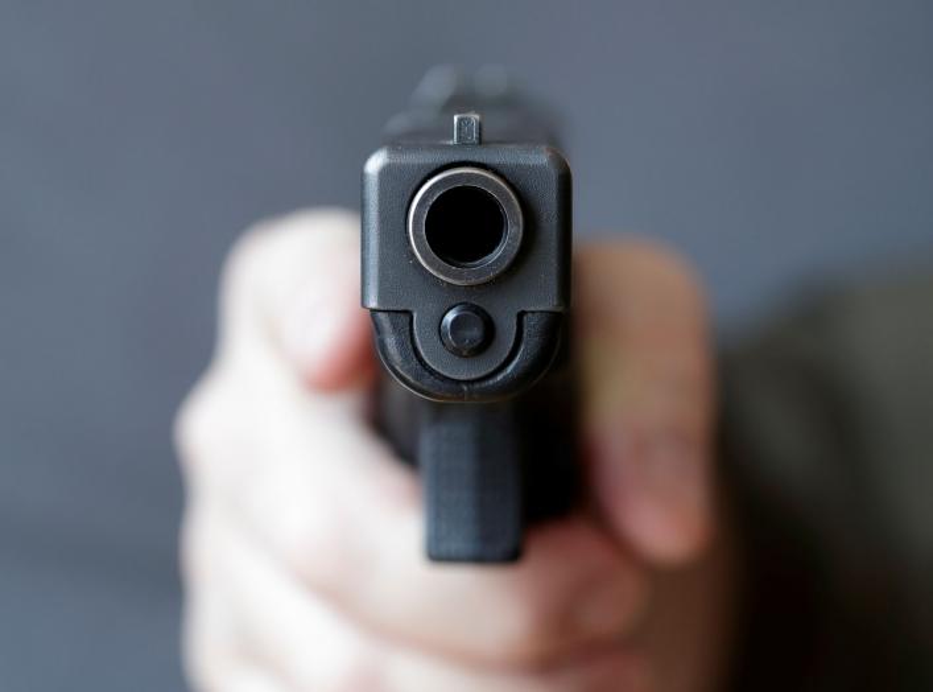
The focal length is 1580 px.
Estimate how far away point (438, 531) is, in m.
0.347
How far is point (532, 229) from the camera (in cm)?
27.1
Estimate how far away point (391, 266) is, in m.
0.273
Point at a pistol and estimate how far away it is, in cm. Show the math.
Position in the image: (473, 312)
Opposite edges: (457, 74), (492, 561)
Apparent span = √((492 − 457)² + (561 − 74)²) = 488 px
Physical span ≈ 8.5 cm
Depth = focal length × physical span ÷ apparent span = 1580 × 8.5 ÷ 488 = 27.5 cm
